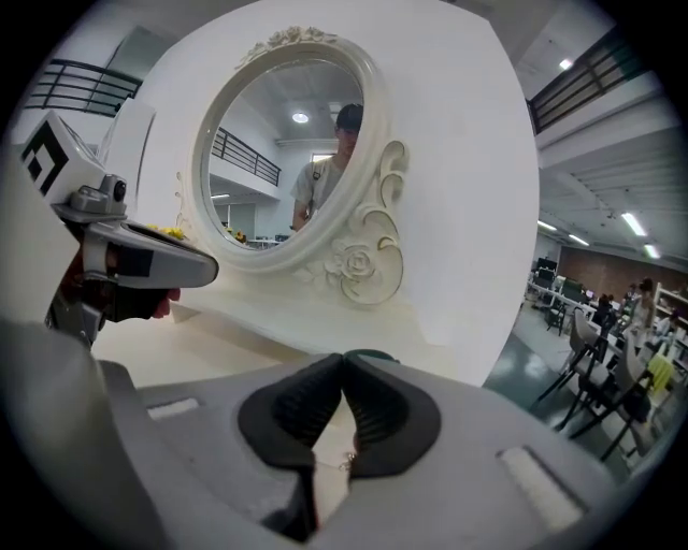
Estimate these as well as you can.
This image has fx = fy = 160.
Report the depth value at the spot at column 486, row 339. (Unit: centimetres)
31.2 centimetres.
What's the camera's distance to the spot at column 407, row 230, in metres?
0.270 metres.
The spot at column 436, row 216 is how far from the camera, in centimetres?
26.0 centimetres.
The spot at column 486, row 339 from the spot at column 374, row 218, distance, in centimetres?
39.9 centimetres.
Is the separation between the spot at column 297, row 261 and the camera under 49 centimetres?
Yes.
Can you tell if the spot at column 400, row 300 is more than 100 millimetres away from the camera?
Yes.
